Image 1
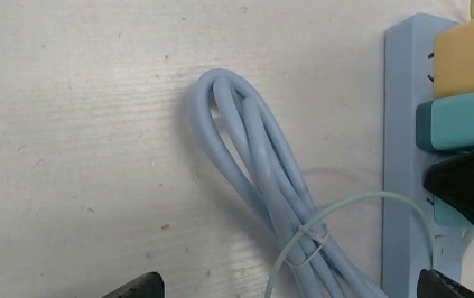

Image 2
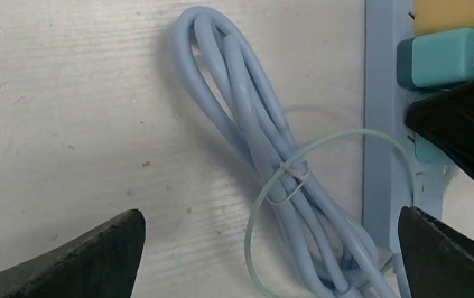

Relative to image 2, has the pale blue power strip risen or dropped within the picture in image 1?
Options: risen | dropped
dropped
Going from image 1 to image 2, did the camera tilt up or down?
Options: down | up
down
